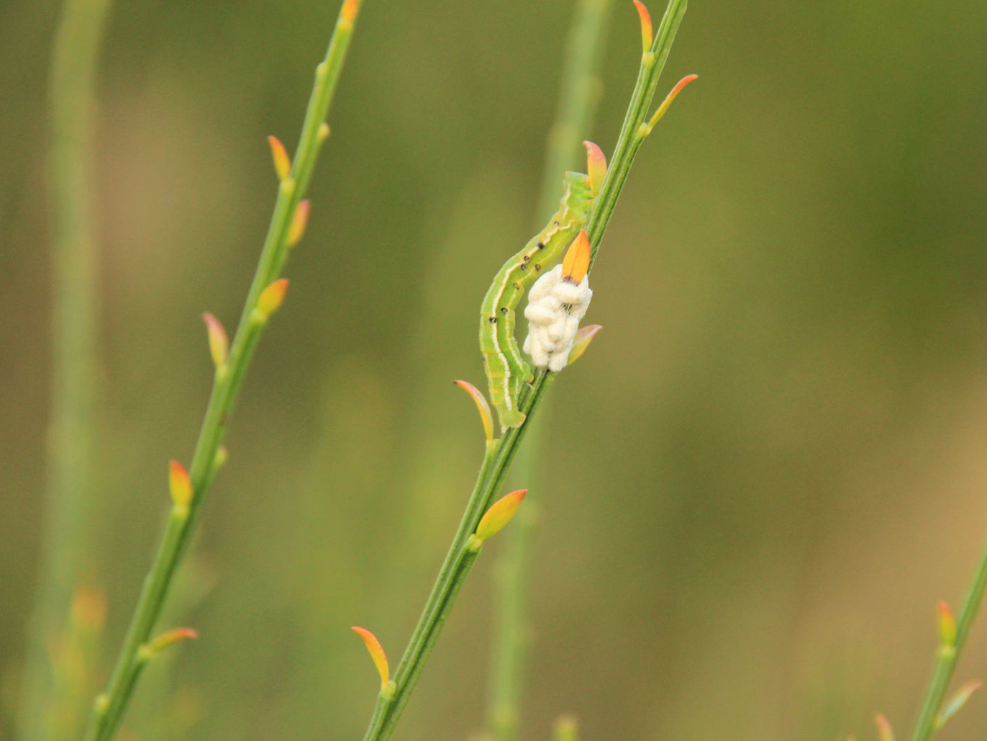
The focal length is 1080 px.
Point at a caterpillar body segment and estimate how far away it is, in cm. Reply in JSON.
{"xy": [511, 292], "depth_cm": 8.9}
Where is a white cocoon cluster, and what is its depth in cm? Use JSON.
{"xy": [554, 318], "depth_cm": 7.7}
